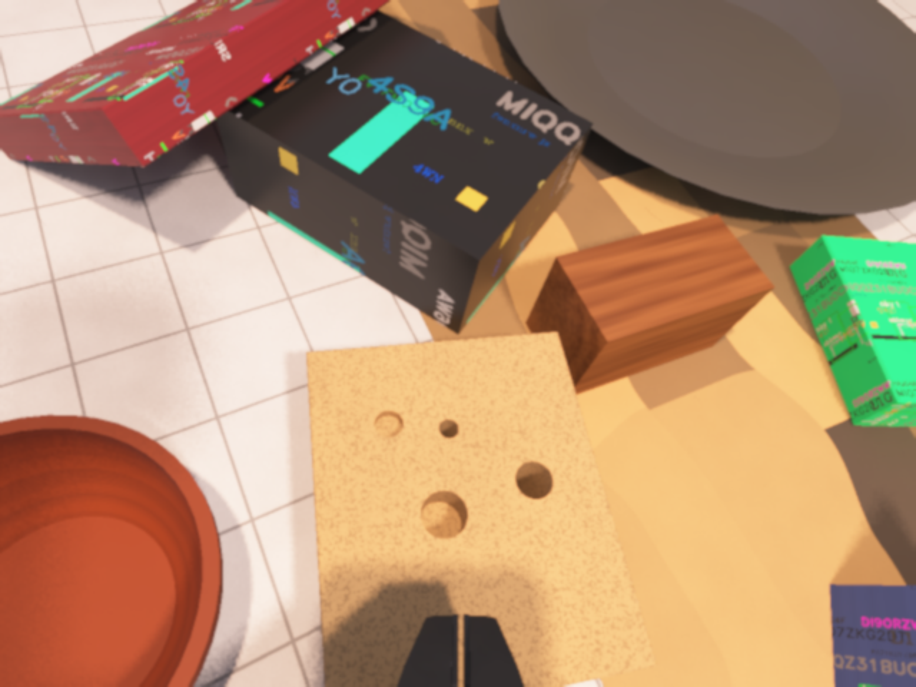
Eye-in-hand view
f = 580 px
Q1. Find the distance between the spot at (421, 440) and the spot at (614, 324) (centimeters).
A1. 7.0 cm

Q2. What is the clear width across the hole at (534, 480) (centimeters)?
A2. 1.1 cm

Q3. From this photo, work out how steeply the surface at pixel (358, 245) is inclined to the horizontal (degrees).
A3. 90 degrees

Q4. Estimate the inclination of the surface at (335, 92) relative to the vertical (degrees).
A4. 90 degrees

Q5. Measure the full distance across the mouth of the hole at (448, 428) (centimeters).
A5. 0.6 cm

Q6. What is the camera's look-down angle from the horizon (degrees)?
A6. 59 degrees

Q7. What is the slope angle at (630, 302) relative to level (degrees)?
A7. 0 degrees

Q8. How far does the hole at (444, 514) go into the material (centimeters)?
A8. 1.2 cm

